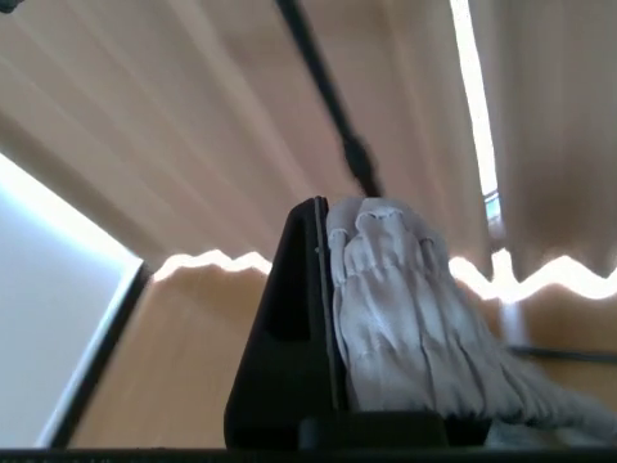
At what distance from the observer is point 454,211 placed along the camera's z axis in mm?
972

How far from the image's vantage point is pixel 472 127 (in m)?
0.746

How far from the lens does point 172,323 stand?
156.1 centimetres

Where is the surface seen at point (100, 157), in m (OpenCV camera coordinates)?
(-0.587, -0.210, 1.168)

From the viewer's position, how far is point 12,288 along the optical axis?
4.387 feet

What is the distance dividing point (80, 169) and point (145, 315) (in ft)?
2.131

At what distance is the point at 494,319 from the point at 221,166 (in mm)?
799

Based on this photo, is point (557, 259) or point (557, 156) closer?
point (557, 156)

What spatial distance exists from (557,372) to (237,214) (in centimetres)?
90.7

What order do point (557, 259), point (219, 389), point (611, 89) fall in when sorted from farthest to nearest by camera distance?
point (219, 389)
point (557, 259)
point (611, 89)

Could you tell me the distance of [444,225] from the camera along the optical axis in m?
1.044

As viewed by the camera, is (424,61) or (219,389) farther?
(219,389)

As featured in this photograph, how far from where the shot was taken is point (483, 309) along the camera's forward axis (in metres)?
1.125

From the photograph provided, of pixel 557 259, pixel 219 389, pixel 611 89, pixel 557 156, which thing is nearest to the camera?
pixel 611 89

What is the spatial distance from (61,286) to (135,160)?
2.144ft

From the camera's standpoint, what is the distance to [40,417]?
1.398 meters

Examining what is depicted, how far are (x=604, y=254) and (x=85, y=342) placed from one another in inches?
64.29

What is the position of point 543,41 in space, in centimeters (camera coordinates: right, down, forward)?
(33.9, -27.6, 61.5)

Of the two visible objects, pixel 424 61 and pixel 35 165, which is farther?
pixel 35 165

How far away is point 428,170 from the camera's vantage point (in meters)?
0.903

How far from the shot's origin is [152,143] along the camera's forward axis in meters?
1.047

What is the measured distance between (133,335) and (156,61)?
1150 millimetres

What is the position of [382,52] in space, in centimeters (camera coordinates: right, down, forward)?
(12.0, -29.7, 69.5)
